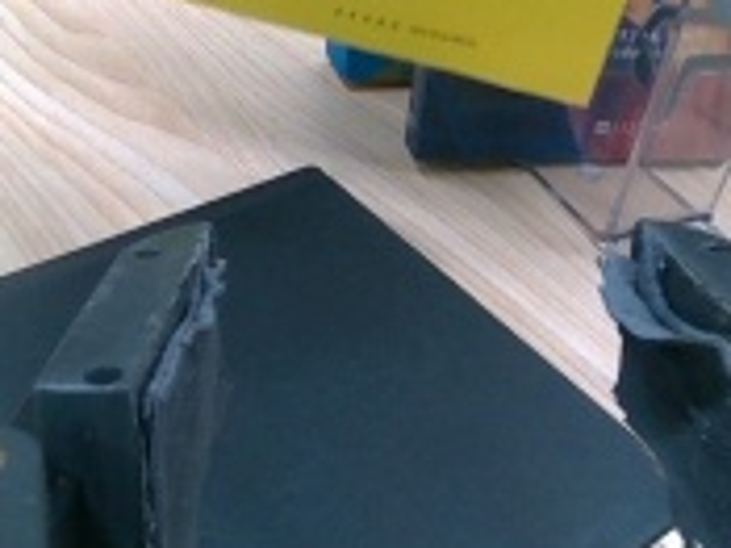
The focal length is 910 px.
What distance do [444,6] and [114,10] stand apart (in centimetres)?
21.0

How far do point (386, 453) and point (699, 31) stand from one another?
0.16 m

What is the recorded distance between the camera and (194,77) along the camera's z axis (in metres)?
0.38

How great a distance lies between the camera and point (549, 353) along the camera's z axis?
27.7 centimetres

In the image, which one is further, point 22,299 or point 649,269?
point 22,299

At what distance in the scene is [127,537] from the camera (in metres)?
0.07

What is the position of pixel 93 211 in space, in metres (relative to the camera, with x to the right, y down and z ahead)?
(-0.093, -0.022, 0.307)

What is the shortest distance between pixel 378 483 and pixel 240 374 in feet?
0.14

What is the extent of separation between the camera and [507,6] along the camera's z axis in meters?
0.27

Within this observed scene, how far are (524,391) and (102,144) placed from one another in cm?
19.9

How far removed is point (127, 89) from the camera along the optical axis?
367 millimetres

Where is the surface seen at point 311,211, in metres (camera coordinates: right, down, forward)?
(-0.016, -0.018, 0.259)

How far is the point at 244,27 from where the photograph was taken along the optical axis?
0.42 meters

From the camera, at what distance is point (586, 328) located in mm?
286

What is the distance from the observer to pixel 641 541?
18.5cm

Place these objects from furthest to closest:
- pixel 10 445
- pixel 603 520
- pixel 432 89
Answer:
pixel 432 89 → pixel 603 520 → pixel 10 445

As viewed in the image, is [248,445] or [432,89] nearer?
[248,445]

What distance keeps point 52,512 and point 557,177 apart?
0.30 m

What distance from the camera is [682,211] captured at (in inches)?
12.58

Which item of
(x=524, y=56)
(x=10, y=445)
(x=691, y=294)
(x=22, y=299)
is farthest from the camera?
(x=524, y=56)

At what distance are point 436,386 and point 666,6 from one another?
186mm

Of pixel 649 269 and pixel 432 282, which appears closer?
pixel 649 269

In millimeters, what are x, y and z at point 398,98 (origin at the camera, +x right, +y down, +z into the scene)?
(14, -74, 381)
